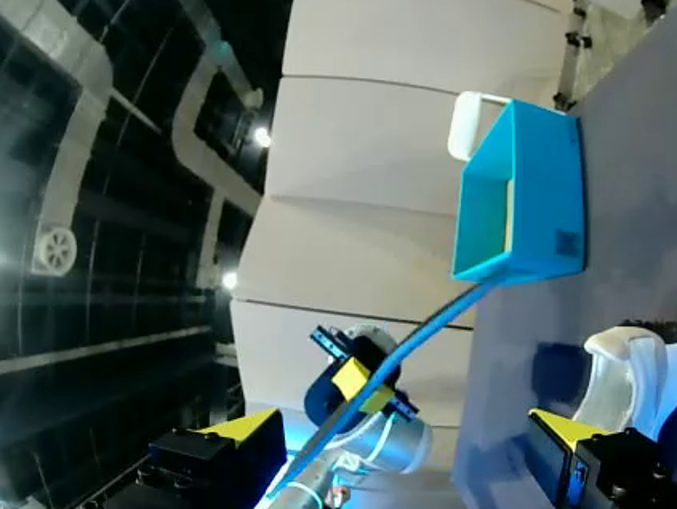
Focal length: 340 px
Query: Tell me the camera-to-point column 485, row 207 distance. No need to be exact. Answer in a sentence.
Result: Point column 485, row 207 sits 0.8 meters from the camera.
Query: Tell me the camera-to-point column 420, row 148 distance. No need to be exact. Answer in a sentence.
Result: Point column 420, row 148 sits 2.0 meters from the camera.
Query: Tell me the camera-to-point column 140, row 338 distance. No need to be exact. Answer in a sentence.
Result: Point column 140, row 338 sits 4.4 meters from the camera.
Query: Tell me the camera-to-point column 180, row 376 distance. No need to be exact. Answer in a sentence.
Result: Point column 180, row 376 sits 5.3 meters from the camera.
